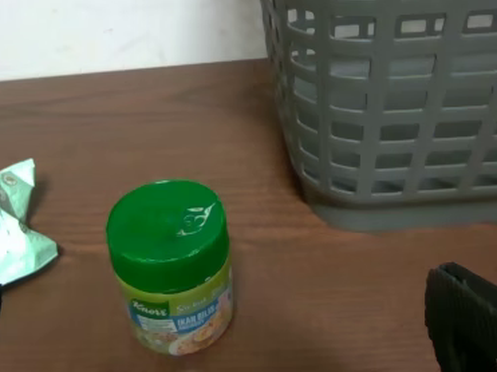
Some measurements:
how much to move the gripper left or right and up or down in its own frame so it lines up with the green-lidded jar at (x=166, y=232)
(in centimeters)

Move the gripper 2.3 cm to the left and 7.5 cm down.

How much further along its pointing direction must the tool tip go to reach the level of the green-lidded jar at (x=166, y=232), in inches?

Looks like 4.3 in.

